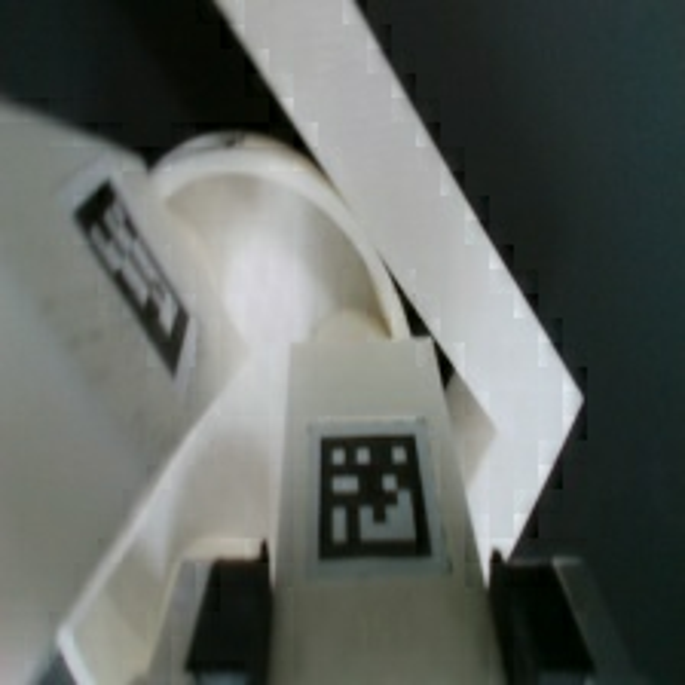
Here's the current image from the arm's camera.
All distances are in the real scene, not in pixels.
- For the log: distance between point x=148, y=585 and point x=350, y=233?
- About 9.0 centimeters.
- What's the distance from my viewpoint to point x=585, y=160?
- About 16.5 centimeters.
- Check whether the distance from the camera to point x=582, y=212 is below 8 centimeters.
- No.
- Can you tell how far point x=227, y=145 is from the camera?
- About 11.8 centimeters.
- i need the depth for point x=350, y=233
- About 12.3 centimeters.
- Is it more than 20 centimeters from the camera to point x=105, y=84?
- No.
